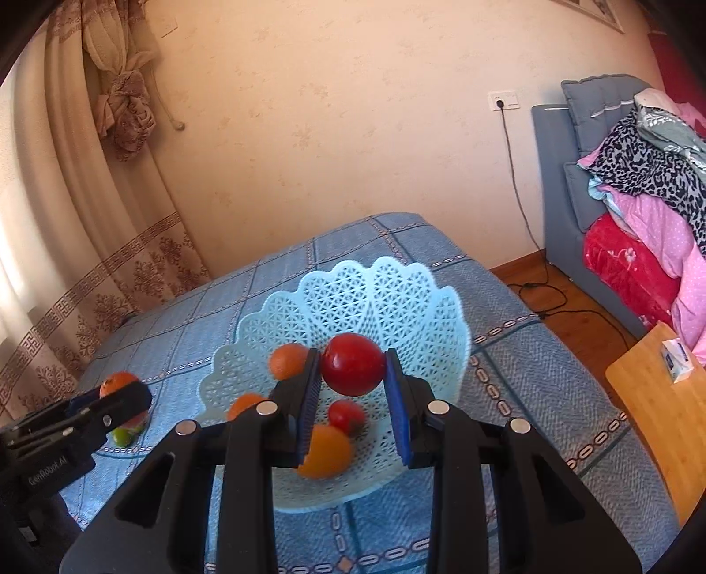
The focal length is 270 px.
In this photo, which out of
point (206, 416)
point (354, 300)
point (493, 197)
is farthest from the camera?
point (493, 197)

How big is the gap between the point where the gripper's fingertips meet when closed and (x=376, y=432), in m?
0.074

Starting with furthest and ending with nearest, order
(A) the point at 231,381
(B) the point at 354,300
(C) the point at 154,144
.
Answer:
1. (C) the point at 154,144
2. (B) the point at 354,300
3. (A) the point at 231,381

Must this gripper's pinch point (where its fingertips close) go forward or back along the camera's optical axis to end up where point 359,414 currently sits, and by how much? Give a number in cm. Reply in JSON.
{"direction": "forward", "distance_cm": 3.7}

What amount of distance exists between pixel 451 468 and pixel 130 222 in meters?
0.976

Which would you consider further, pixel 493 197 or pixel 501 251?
pixel 501 251

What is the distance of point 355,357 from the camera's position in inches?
4.34

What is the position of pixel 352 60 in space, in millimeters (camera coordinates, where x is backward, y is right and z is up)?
(-785, 10, 902)

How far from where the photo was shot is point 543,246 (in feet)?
4.169

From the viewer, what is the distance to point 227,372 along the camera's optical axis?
0.736ft

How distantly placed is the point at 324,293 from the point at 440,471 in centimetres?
22.6

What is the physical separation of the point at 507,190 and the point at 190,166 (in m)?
1.458

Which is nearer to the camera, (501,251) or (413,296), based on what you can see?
(413,296)

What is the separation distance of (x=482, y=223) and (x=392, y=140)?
1.918ft

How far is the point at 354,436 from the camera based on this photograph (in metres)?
0.167

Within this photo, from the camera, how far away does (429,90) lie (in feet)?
2.834

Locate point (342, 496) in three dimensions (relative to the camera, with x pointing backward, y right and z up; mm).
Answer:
(-92, -3, -90)

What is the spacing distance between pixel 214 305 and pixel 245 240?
75.4 centimetres

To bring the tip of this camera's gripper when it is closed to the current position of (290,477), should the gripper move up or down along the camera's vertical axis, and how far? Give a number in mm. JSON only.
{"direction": "down", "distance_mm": 79}

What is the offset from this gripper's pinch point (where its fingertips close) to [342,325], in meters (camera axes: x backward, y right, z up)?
(-0.132, -0.008, 0.002)

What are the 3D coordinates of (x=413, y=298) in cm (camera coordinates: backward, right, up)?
(-21.5, 5.1, -0.7)

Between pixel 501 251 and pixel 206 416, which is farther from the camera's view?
pixel 501 251

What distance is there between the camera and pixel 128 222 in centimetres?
63.8

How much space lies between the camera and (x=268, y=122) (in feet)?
2.907

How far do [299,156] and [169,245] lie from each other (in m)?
0.680

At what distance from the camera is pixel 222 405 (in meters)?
0.197

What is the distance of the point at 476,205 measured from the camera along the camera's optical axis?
1.133 meters
